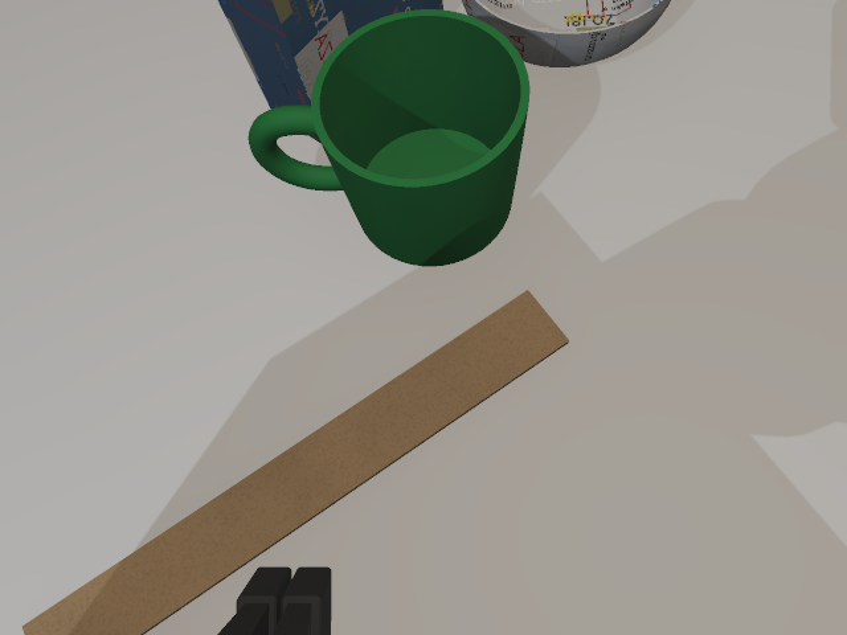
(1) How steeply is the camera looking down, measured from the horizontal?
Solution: Roughly 69°.
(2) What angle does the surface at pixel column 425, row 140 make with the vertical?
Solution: Roughly 90°.
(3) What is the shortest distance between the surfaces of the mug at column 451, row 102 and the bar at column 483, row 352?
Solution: Roughly 2.5 cm.
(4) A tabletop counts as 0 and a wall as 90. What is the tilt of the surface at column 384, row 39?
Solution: Roughly 88°.
